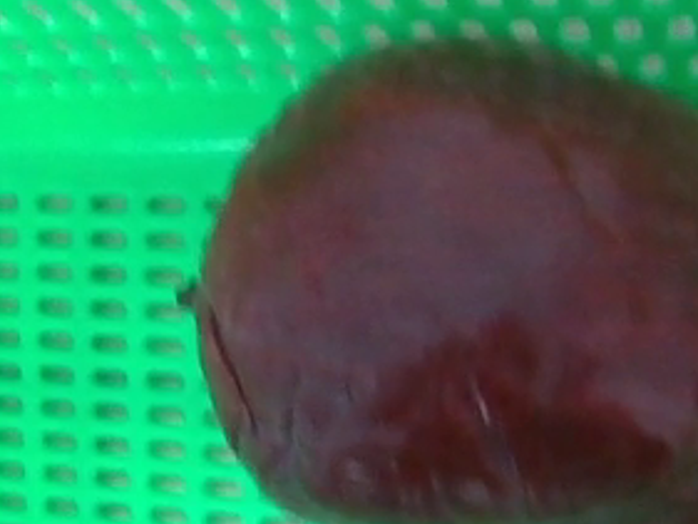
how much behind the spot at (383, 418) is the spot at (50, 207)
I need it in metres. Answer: Depth difference is 0.089 m.
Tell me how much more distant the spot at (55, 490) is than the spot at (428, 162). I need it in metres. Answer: Just about 0.090 m.
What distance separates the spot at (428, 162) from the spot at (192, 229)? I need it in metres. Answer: Around 0.089 m.
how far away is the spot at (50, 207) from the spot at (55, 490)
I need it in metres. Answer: My estimate is 0.055 m.
